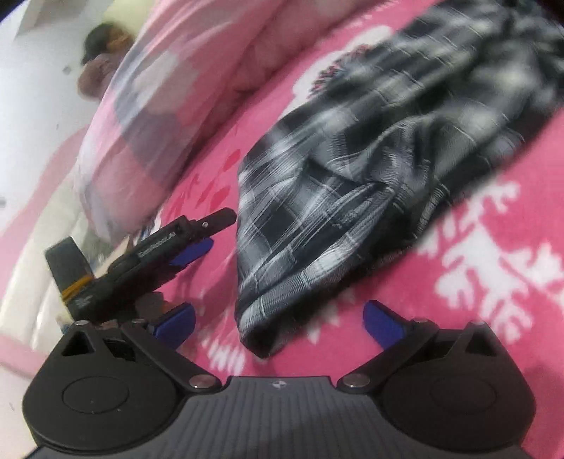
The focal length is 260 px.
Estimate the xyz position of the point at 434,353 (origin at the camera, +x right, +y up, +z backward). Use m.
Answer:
(0.051, -0.037, -0.071)

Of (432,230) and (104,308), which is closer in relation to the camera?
(432,230)

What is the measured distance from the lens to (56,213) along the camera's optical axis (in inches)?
35.68

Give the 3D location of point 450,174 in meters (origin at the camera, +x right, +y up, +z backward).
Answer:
(0.091, 0.036, -0.116)

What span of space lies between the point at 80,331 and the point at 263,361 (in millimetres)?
131

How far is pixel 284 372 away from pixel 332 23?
1.960 feet

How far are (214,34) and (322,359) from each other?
1.648ft

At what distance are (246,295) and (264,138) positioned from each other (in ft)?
0.718

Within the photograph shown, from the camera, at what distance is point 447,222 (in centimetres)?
12.4

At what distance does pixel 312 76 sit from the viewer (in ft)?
1.197

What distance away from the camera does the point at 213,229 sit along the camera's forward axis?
244 millimetres

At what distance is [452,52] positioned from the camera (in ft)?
0.450

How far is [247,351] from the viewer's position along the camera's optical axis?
0.187 meters

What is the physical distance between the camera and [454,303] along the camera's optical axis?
4.09 inches

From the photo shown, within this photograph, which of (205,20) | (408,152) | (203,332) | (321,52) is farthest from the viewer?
(321,52)

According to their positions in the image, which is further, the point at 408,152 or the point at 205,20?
the point at 205,20

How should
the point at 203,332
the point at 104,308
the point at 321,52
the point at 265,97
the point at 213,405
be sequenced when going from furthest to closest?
the point at 265,97
the point at 321,52
the point at 203,332
the point at 104,308
the point at 213,405

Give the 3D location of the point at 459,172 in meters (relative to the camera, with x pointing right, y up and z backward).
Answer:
(0.097, 0.038, -0.115)

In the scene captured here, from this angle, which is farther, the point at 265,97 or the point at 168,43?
the point at 265,97

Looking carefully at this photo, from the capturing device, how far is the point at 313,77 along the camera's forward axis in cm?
36.2

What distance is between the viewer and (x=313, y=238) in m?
0.147

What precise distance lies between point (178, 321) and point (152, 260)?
0.116 meters

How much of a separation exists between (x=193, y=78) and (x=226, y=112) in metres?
0.143
